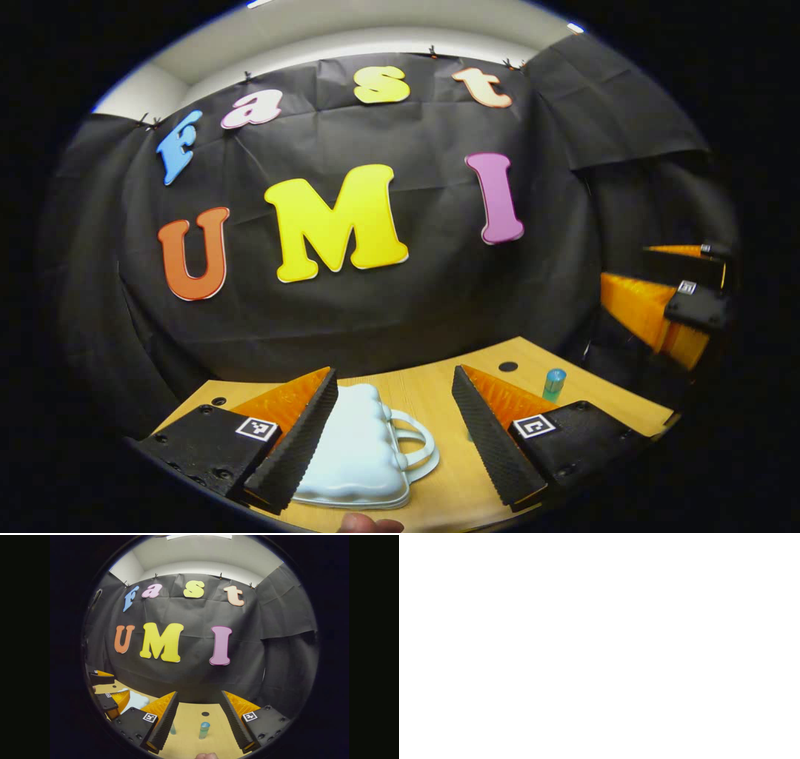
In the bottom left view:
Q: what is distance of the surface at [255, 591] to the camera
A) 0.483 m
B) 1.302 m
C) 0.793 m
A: C
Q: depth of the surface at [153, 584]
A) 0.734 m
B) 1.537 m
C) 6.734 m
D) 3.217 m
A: A
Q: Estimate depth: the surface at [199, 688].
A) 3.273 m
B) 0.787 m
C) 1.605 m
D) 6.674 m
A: B
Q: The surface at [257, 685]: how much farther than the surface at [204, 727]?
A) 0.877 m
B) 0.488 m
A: B
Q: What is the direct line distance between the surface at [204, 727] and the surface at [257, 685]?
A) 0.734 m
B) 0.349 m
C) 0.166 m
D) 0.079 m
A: A
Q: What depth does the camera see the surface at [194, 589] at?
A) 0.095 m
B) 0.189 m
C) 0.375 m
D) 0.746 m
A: D
